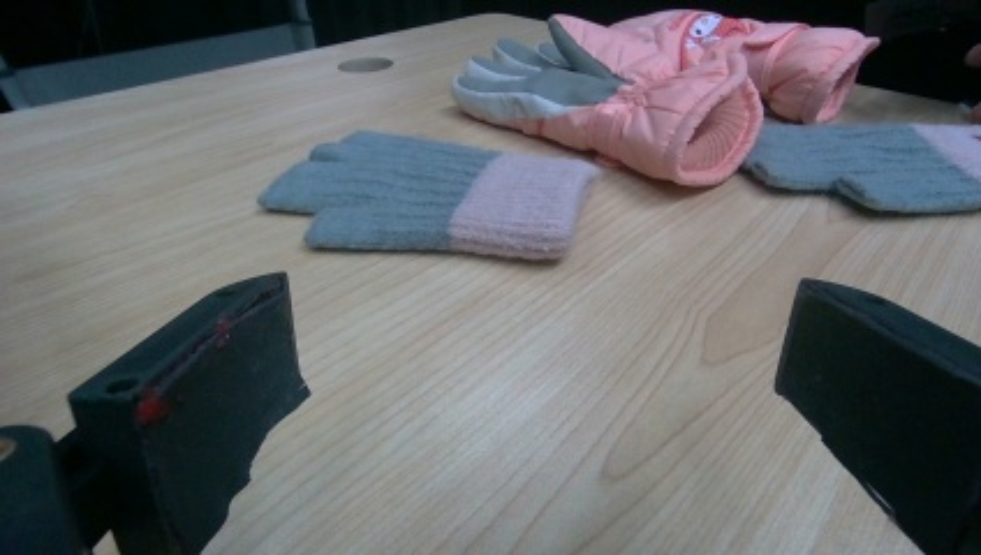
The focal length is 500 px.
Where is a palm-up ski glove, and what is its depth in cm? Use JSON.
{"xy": [630, 98], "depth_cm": 26.8}
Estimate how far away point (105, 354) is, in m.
0.175
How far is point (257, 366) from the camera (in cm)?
7.7
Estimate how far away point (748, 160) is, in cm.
27.6
